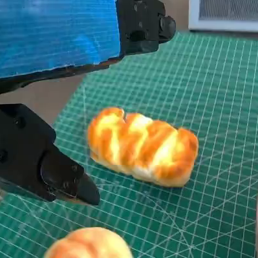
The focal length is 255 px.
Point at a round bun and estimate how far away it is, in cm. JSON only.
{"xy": [90, 245], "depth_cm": 18.7}
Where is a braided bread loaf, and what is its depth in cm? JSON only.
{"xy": [142, 146], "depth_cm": 23.3}
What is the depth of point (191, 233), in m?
0.217
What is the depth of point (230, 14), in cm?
136.3
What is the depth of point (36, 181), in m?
0.088
